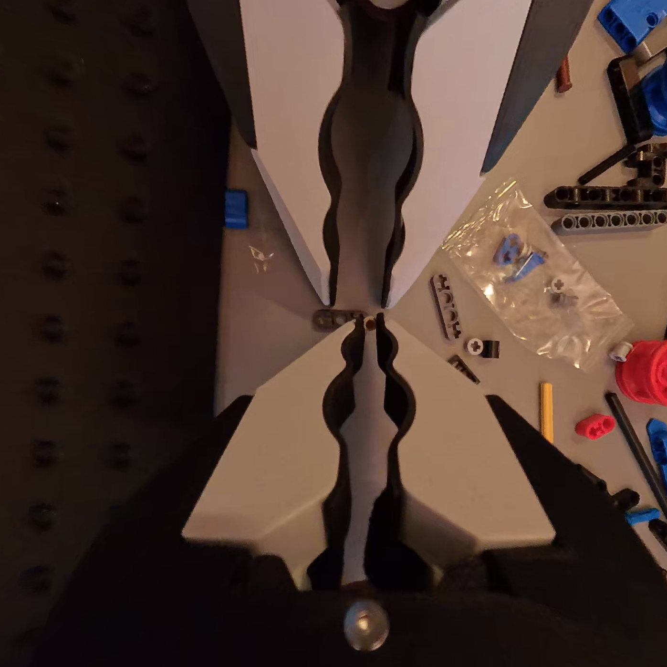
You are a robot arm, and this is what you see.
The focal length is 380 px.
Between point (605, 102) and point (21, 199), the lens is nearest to point (21, 199).
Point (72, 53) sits 14.6 centimetres from the camera.
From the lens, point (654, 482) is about 16.5 centimetres away.
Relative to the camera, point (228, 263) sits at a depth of 16.6 centimetres.
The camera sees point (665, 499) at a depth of 16.4 centimetres.
